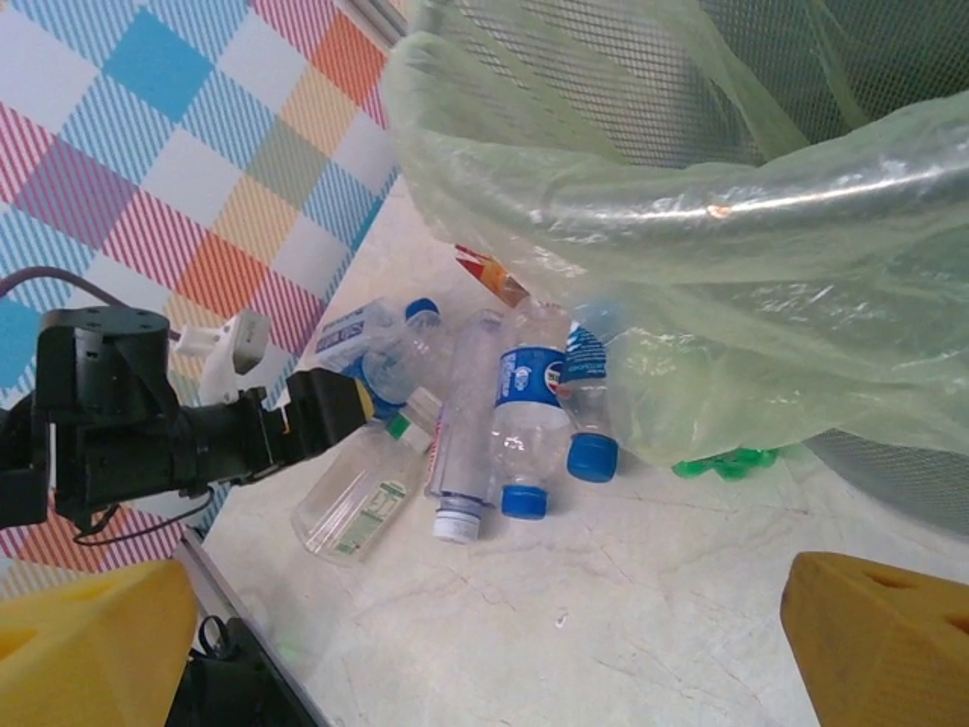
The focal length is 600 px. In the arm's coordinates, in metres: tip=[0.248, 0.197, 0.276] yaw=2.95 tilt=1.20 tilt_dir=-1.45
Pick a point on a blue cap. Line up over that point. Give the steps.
Blue cap: pixel (594, 453)
Spot straight below the gripper: (859, 722)
Offset right in the picture ≈ -0.090 m
Offset up in the picture ≈ 0.147 m
Picture right, in the arm's axes = (cos(yaw), sin(yaw)) = (cos(2.95), sin(2.95)) = (-0.982, 0.190)
Picture up, in the arm's axes = (-sin(yaw), cos(yaw)) = (-0.190, -0.982)
Move = offset right · picture right + offset up · picture up = -0.090 · (-0.982, 0.190) + 0.147 · (-0.190, -0.982) = (0.060, -0.161) m
Goal = tip + move = (0.248, 0.197) + (0.060, -0.161) = (0.308, 0.036) m
Length of the move = √(0.060² + (-0.161)²) = 0.172 m
Lined up to begin with (within 0.02 m)? 0.172 ≥ 0.02, so no
